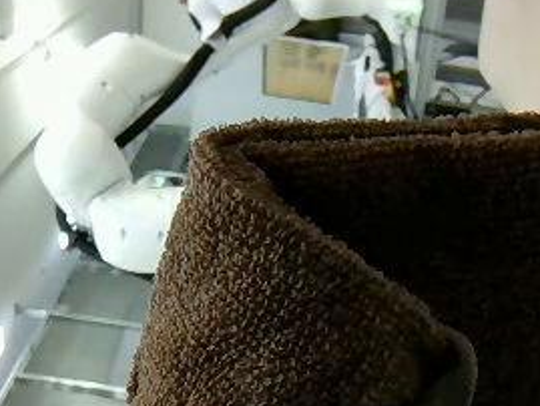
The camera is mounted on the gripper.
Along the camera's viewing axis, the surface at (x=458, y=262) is 0.12m out.
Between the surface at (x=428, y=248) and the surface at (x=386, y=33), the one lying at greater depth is the surface at (x=386, y=33).
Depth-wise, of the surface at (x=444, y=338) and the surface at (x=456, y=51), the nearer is the surface at (x=444, y=338).
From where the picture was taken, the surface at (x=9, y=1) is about 3.42m away.
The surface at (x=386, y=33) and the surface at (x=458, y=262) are 2.23m apart.
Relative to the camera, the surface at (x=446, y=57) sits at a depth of 2.32m.
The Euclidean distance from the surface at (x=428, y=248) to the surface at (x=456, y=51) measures 2.36m.
